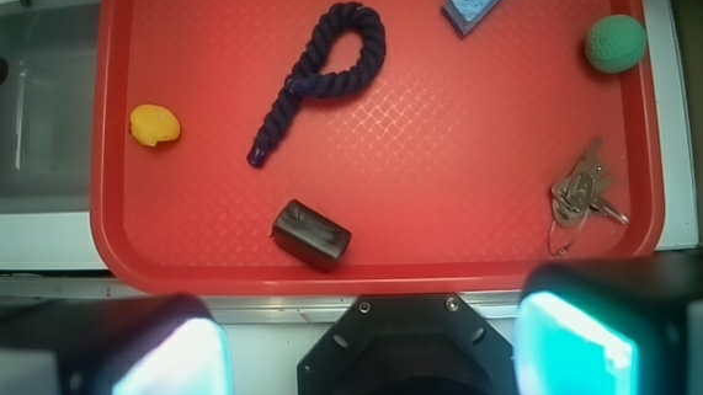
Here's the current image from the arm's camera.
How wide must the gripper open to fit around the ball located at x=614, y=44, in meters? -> About 0.040 meters across.
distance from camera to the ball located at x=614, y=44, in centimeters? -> 27.4 centimeters.
